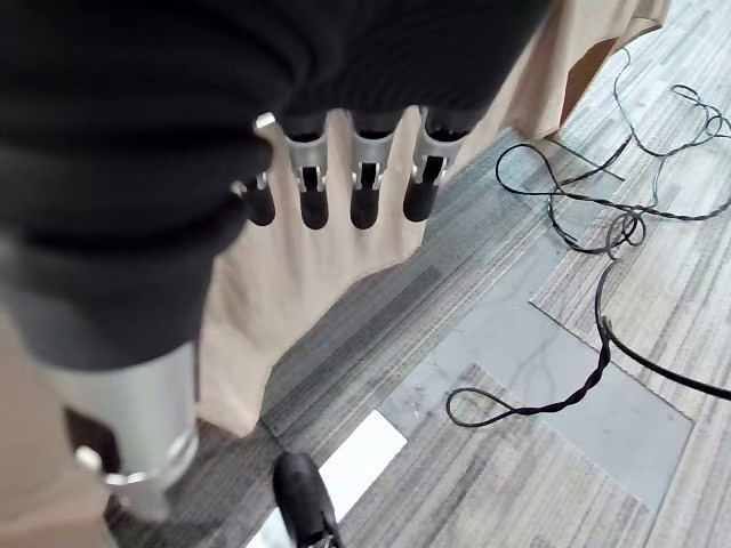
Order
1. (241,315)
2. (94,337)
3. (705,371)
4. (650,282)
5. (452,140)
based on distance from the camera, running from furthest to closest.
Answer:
(650,282), (705,371), (241,315), (452,140), (94,337)

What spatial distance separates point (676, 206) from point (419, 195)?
108.6 cm

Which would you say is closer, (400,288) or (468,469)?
(468,469)

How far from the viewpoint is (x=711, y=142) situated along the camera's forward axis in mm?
1019

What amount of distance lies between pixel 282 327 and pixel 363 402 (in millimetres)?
319

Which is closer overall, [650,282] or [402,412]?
[402,412]

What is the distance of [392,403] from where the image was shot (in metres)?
0.620

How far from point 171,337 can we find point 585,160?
44.90 inches

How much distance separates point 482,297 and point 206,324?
1.968ft

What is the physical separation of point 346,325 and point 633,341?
1.868 feet

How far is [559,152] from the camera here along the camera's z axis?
3.122 feet

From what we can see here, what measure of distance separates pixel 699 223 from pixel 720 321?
27.4 centimetres

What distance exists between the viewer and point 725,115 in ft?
3.555

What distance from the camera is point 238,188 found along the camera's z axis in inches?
5.75

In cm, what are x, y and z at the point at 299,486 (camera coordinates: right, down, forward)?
(-8.3, 27.9, 51.9)

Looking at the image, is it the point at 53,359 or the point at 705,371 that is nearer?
the point at 53,359

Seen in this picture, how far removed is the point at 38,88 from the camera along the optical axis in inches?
1.65

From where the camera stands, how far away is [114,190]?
5.0cm

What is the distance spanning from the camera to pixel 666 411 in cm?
64.9

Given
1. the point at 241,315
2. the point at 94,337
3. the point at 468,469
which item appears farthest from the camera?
the point at 468,469

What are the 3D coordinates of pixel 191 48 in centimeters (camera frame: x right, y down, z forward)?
(-2.1, -3.1, 4.6)

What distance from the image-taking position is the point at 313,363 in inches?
25.25

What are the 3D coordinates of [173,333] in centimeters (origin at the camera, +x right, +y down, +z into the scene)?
(-3.6, 0.8, 7.0)
